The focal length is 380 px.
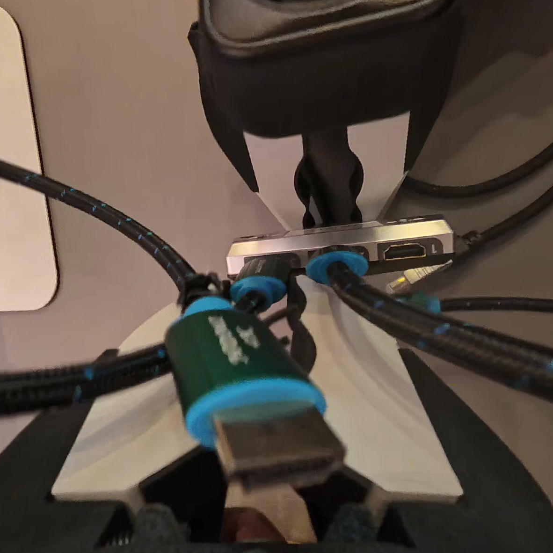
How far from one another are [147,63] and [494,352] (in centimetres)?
28.6

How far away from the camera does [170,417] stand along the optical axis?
0.072 metres

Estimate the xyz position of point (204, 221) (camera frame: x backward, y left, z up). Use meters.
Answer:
(-0.268, 0.051, 0.035)

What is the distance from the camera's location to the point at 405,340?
0.077 metres

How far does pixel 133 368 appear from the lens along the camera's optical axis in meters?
0.071

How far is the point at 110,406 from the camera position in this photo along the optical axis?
0.074 m

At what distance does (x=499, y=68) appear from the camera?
0.743 ft

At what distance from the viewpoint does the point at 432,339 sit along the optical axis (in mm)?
71

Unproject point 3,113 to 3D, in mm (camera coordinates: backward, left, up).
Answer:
(-291, 209, 121)

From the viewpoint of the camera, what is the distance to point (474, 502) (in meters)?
0.059

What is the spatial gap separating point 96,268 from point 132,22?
17.1cm

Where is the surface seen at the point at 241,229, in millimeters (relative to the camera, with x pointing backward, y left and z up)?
(-263, 25, 29)

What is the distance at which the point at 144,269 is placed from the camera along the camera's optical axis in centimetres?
28.1

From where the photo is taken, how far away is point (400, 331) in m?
0.079
